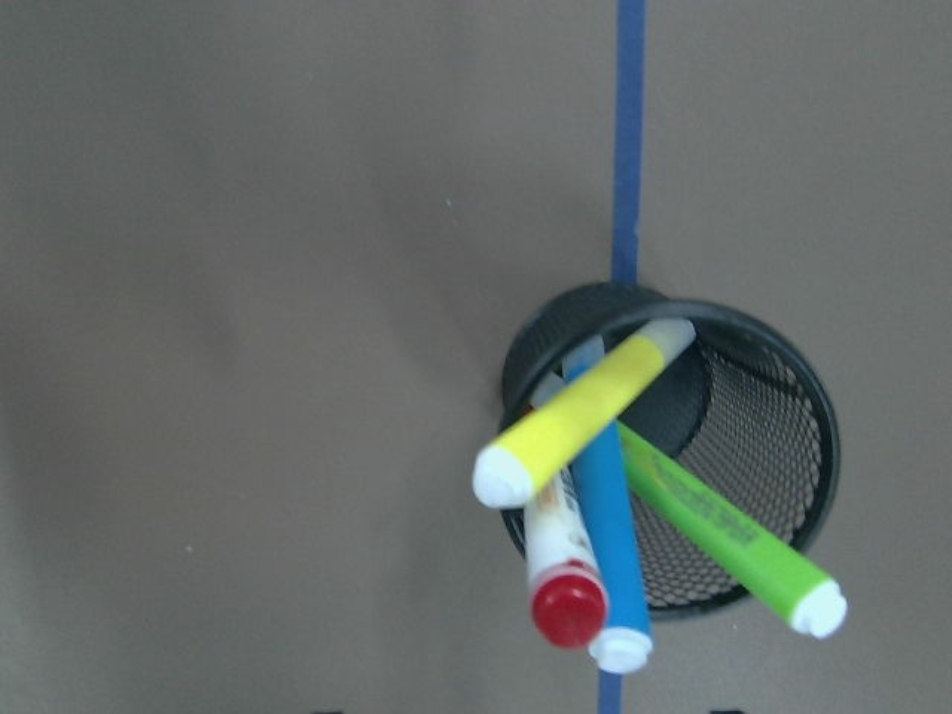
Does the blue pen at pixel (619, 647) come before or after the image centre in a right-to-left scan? before
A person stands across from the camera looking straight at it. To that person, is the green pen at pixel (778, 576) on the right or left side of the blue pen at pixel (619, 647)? left
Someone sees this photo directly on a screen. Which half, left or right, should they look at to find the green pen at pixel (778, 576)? right
